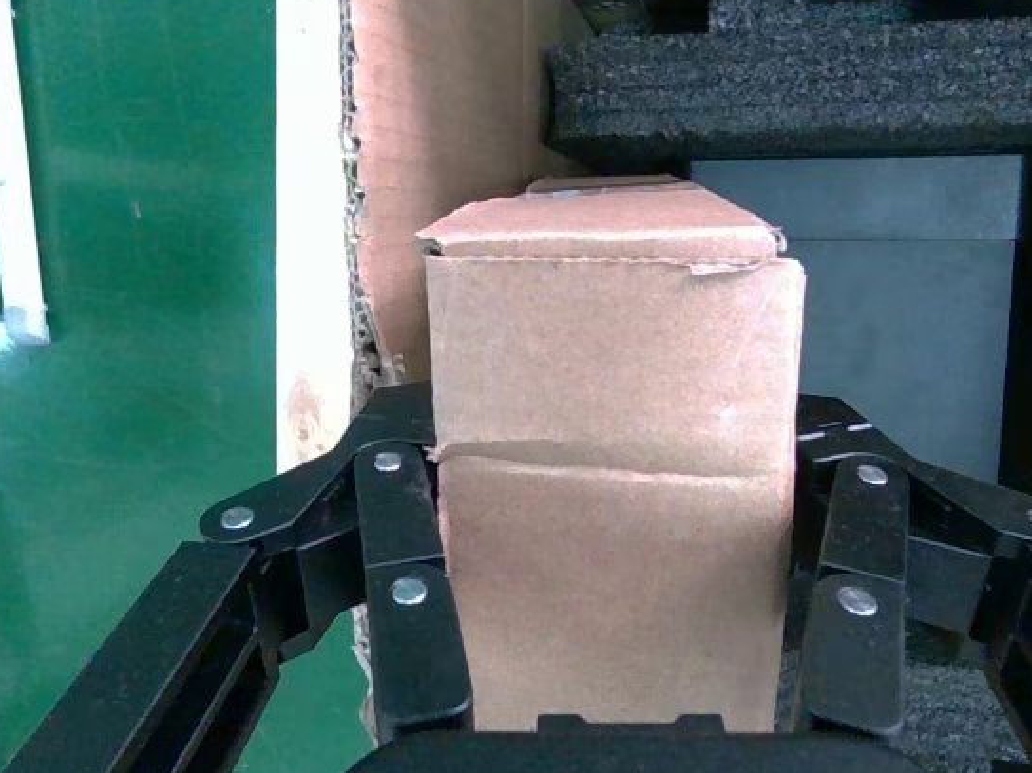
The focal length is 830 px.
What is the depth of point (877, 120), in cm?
30.2
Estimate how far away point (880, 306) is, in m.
0.396
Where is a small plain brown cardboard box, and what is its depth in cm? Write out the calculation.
Position in the image: (612, 295)
Endpoints: (438, 453), (793, 455)
Span in the image = sqrt((793 - 438)^2 + (455 - 453)^2) = 355 px
True span ≈ 5.6 cm
Depth = focal length * true span / span in the image = 830 * 5.6 / 355 = 13.1 cm
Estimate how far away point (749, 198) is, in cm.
39.1
